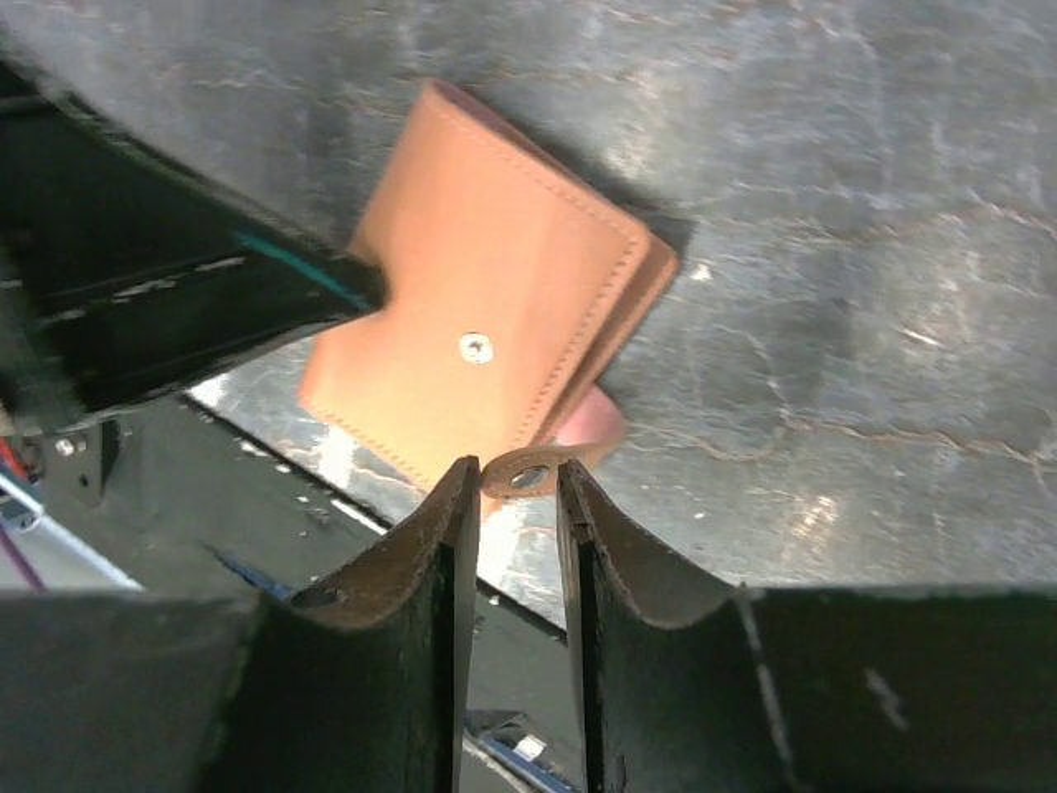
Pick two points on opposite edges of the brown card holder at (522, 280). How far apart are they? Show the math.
Actual size ≈ 7.7 cm
Edge pixels: (352, 247), (605, 365)
Apparent size = √((605 - 352)² + (365 - 247)²) = 279 px
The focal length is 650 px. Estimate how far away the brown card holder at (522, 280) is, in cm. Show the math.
Distance from the camera = focal length × actual size / apparent size = 650 × 7.7 / 279 = 17.9 cm
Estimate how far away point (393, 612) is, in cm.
6.7
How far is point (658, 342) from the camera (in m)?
0.170
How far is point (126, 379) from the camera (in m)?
0.146
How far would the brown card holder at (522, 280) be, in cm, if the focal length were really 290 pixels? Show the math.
Distance from the camera = focal length × actual size / apparent size = 290 × 7.7 / 279 = 8.0 cm
